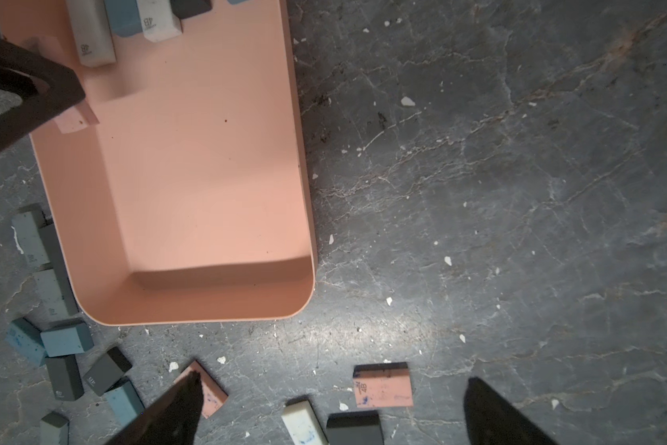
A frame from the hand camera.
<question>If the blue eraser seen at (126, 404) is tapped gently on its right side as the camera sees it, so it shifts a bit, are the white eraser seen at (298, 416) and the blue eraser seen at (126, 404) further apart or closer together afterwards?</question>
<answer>further apart</answer>
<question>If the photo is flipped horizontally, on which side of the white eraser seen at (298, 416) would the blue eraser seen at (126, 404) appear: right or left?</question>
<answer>right</answer>
